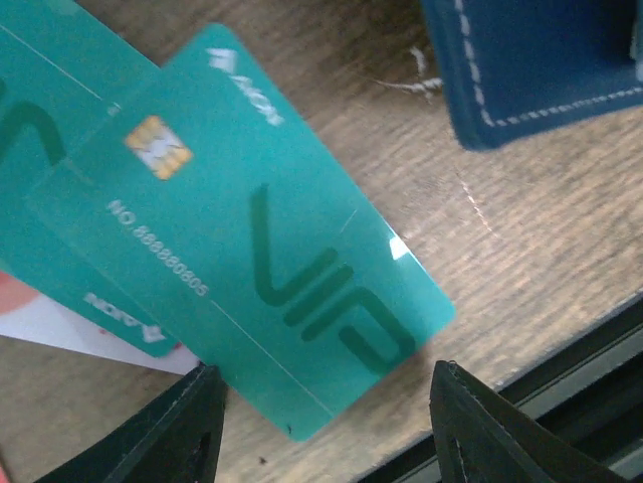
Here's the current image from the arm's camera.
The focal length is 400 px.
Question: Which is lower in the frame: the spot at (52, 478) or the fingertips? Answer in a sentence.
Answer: In the frame, the spot at (52, 478) appears lower than the fingertips.

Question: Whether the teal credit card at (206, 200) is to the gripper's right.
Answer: nope

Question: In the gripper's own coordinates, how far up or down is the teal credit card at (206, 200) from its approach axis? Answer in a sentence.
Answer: Shift 0.044m up.

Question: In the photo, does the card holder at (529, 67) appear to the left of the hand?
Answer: nope

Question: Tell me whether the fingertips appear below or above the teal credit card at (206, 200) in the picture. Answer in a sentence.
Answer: In the picture, the fingertips are below the teal credit card at (206, 200).

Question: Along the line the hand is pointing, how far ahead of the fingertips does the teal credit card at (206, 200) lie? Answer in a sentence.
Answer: The teal credit card at (206, 200) is 0.009m ahead.

